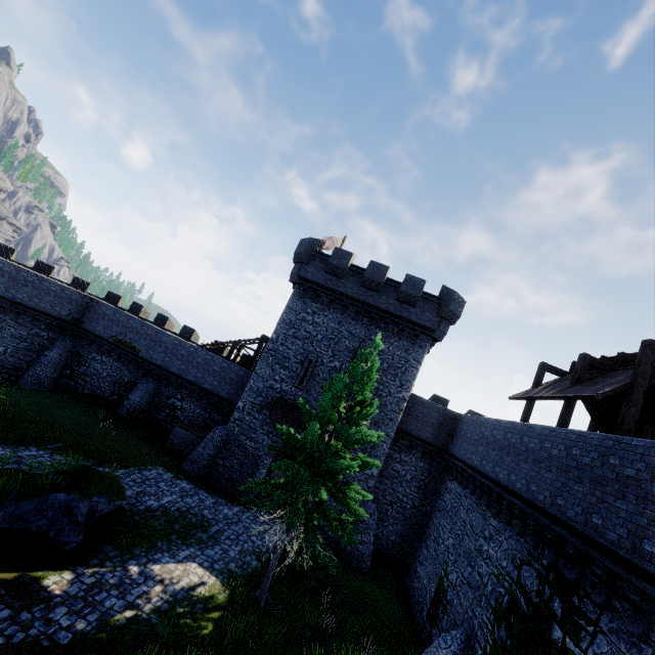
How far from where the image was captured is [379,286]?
21.2m

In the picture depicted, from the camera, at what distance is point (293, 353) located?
2173 cm

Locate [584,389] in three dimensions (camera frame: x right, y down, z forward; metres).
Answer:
(8.80, 2.12, 11.20)

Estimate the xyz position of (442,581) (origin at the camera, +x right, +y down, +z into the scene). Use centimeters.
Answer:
(544, 1202, 1548)

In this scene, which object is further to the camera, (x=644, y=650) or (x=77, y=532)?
(x=77, y=532)

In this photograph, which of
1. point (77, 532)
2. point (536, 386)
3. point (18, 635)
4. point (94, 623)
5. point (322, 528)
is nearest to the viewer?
point (18, 635)

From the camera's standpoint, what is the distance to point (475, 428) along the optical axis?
1806cm

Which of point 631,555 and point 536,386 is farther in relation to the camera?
point 536,386

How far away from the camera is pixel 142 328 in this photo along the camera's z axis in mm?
26641

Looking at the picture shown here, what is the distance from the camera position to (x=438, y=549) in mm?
17469

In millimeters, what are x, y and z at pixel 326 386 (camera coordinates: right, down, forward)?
(-20, 2335, 12992)

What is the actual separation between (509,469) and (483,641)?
5.59m

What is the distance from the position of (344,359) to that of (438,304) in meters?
7.00

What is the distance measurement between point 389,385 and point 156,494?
13.9 meters

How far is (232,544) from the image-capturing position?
1480cm

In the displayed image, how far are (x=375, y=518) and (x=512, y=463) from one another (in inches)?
389

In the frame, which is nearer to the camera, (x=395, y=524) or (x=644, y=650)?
(x=644, y=650)

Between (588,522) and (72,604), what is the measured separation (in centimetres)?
1360

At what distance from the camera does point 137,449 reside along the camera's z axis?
64.3 ft

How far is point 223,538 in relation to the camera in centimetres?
1500

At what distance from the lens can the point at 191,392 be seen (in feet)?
83.5

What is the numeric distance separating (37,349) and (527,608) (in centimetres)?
3445

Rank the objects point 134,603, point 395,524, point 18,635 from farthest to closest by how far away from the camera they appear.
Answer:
1. point 395,524
2. point 134,603
3. point 18,635
